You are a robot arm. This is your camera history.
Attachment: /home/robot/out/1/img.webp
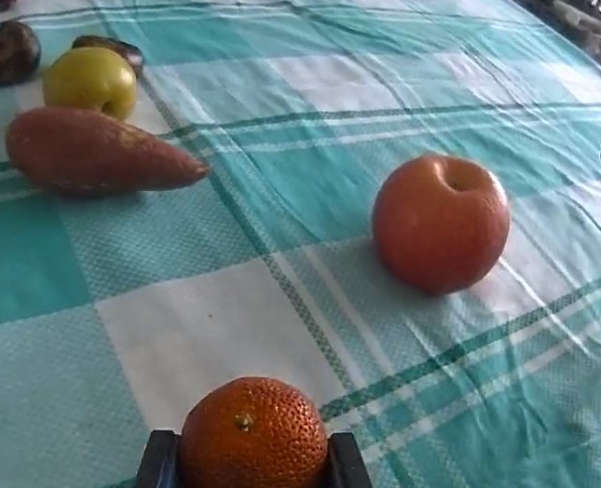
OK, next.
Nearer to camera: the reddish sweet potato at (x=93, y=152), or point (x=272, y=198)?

the reddish sweet potato at (x=93, y=152)

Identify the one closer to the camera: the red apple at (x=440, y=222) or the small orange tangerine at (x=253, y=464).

the small orange tangerine

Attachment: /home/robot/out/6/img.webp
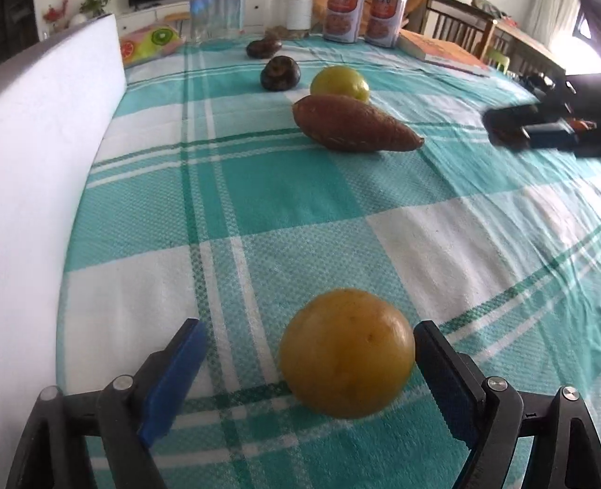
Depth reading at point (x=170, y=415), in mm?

71 millimetres

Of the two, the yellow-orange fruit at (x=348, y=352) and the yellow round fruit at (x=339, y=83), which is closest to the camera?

the yellow-orange fruit

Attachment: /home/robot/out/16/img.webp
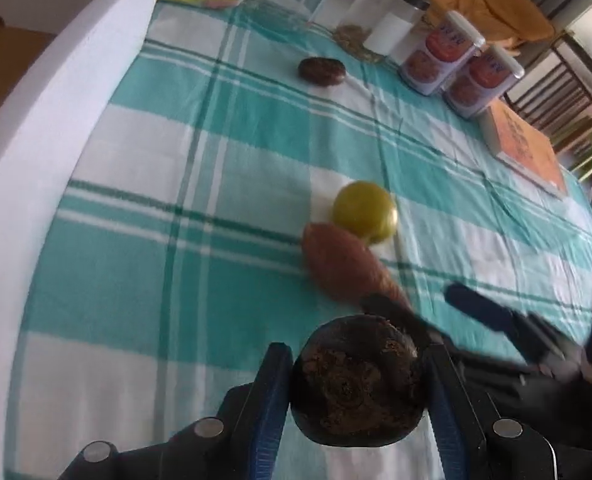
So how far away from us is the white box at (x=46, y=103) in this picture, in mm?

144 millimetres

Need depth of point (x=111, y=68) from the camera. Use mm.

234 millimetres

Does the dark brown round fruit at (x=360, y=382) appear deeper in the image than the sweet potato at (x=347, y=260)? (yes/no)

no

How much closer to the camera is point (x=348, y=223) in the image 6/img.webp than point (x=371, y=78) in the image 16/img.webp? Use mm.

285 millimetres

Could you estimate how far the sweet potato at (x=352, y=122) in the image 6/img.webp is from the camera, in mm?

179 millimetres

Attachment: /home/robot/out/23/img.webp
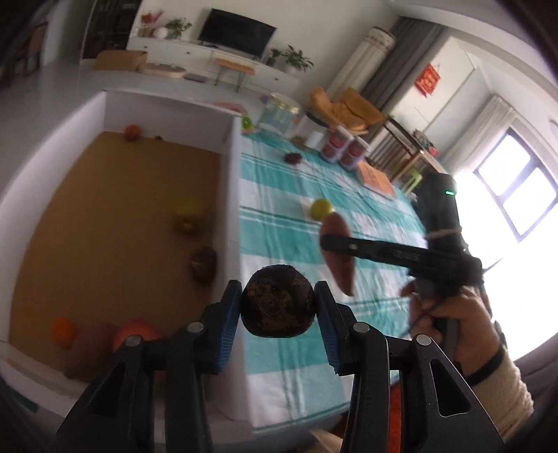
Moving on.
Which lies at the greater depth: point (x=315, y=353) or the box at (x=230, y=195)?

point (x=315, y=353)

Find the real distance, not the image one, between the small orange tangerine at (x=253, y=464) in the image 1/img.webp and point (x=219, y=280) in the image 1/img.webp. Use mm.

146 millimetres

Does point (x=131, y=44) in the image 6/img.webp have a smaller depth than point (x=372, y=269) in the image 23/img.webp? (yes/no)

yes

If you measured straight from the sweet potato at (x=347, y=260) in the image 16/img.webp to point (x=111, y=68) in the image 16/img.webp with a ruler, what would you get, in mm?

213 millimetres

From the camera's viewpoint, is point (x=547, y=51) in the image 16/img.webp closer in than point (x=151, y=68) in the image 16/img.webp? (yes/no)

no

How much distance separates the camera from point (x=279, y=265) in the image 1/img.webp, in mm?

259 millimetres

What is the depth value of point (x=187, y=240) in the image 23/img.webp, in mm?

282 millimetres

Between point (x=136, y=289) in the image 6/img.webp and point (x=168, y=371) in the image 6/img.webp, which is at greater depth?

point (x=136, y=289) in the image 6/img.webp

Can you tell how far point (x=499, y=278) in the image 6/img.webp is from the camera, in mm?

147 millimetres

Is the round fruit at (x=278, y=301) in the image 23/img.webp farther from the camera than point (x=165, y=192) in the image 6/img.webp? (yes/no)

no

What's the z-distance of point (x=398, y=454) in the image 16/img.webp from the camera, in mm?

222 millimetres

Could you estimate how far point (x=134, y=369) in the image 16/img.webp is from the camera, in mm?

186 millimetres

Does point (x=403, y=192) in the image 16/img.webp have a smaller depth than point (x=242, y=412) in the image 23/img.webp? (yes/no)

no

